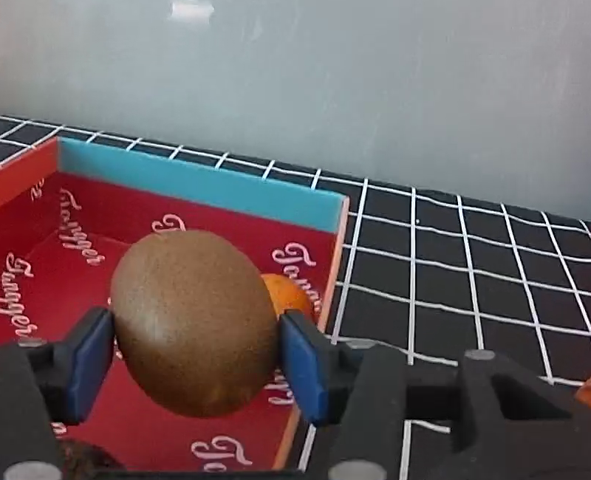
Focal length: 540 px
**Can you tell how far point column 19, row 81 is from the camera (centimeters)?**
I'd say 50.1 centimeters.

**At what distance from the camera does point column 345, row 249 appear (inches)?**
Point column 345, row 249 sits about 13.5 inches away.

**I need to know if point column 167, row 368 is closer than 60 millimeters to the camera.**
No.

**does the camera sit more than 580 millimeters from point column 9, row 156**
No.

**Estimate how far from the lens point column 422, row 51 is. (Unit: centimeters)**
That's 42.9 centimeters.

